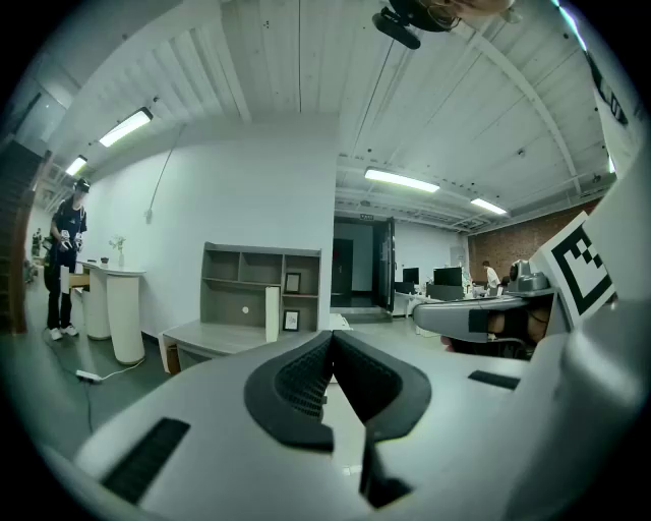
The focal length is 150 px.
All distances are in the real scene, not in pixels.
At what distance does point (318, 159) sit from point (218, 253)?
3.817 feet

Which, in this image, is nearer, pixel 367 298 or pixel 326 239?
pixel 326 239

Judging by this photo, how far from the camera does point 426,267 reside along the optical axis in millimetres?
3903

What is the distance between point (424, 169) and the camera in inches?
82.48

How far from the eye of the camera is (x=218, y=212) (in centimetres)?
108.6

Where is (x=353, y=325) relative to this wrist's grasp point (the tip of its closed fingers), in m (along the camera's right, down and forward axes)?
(0.592, 1.415, 3.116)

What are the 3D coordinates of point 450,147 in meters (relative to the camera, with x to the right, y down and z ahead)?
(1.722, -1.562, 1.508)

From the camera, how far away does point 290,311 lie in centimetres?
108.5

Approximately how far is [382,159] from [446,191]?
144.7 centimetres

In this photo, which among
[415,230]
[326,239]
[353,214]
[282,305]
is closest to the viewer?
[282,305]

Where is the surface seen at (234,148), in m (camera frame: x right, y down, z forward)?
(-0.871, -1.054, 1.144)

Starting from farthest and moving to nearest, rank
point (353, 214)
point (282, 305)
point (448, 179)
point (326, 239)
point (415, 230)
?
point (415, 230) > point (353, 214) > point (448, 179) > point (326, 239) > point (282, 305)

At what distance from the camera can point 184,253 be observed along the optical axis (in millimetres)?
1023

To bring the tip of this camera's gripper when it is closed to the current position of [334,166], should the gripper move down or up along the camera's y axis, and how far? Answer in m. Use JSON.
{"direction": "up", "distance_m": 0.877}

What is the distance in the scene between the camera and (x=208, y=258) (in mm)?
983

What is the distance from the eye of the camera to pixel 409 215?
375.8cm

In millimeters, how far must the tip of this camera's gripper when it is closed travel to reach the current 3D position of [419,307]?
88

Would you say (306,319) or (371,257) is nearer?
(306,319)

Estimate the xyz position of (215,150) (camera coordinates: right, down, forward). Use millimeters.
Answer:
(-1086, -1066, 1120)

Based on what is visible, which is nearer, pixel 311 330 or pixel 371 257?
pixel 311 330

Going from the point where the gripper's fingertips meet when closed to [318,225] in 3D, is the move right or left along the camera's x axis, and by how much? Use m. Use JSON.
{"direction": "left", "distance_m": 0.066}

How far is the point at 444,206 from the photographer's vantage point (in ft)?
10.053

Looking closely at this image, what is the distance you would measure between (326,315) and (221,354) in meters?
0.734

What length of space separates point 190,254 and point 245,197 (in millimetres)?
662

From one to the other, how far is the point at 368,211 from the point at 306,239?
283.9cm

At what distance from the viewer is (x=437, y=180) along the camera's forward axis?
2290mm

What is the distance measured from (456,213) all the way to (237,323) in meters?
4.701
